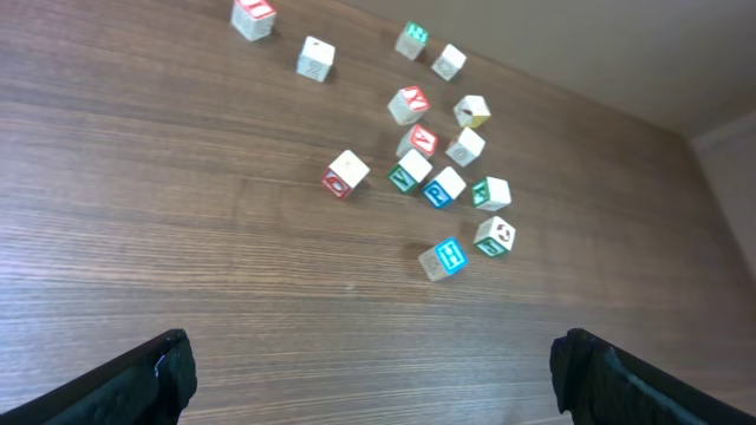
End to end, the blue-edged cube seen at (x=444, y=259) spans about 43 millimetres.
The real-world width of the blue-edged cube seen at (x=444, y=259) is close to 30 millimetres.
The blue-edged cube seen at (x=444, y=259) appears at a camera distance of 369 millimetres.
